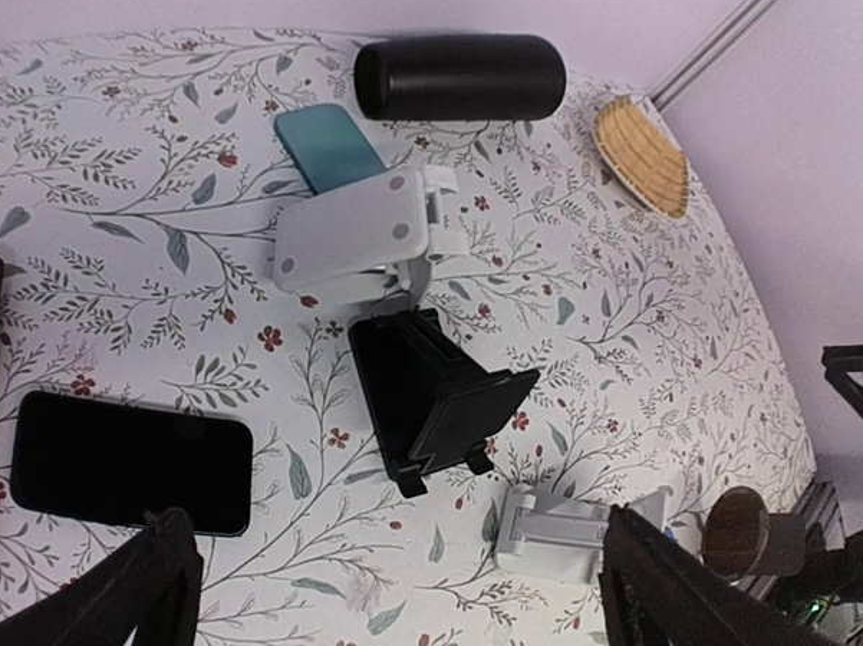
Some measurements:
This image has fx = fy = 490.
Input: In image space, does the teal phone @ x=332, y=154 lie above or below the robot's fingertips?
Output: above
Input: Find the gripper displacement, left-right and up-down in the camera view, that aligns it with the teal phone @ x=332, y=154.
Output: 57 mm left and 23 mm up
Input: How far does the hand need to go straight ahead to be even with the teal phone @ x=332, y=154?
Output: 342 mm
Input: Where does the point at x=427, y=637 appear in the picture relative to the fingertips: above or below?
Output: below
